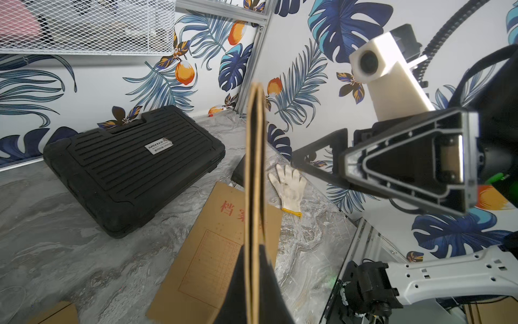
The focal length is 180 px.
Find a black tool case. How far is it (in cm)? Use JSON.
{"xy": [123, 181], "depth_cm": 41.4}
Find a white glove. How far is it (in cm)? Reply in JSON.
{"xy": [290, 187], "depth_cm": 68.7}
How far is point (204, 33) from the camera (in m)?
0.596
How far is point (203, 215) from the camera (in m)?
0.504
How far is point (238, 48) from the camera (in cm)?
73.7
